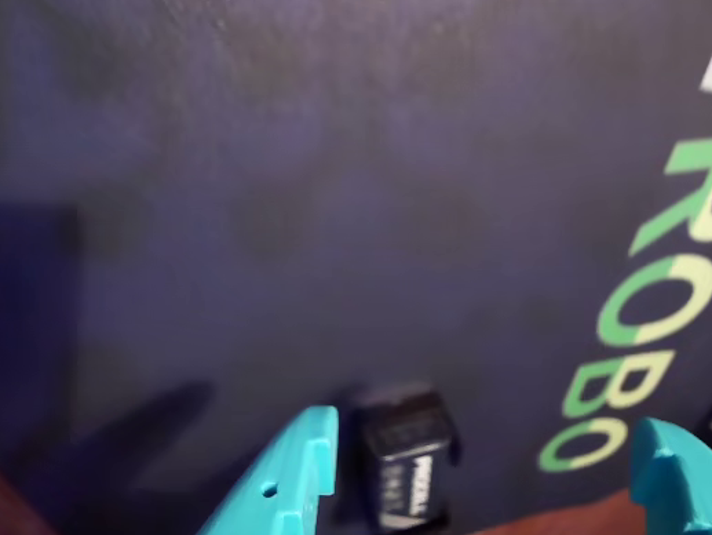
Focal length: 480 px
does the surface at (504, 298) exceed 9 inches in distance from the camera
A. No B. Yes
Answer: A
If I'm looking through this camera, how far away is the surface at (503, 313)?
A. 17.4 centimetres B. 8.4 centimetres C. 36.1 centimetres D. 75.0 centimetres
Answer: A
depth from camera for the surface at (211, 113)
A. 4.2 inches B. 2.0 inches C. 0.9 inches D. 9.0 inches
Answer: A
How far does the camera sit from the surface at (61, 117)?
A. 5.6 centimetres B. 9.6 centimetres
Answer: B
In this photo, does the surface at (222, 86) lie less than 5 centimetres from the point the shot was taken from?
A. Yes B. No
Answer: B
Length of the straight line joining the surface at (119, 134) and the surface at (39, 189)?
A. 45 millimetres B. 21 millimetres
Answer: B
